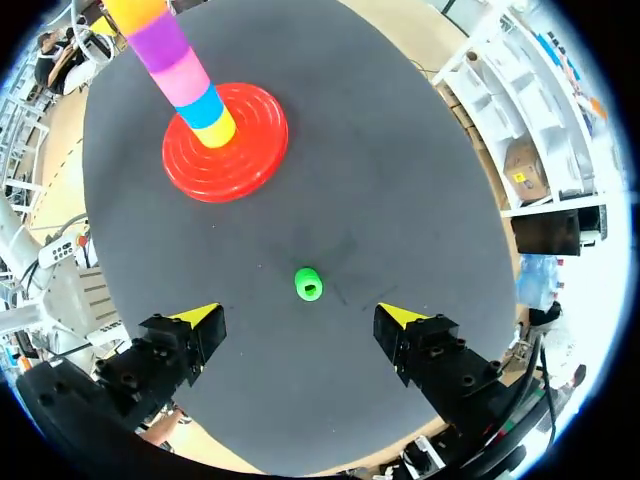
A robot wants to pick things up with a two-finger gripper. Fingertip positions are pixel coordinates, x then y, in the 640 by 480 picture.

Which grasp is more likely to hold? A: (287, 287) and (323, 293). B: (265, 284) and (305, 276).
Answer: A

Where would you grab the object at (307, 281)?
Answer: [[287, 288], [327, 274]]

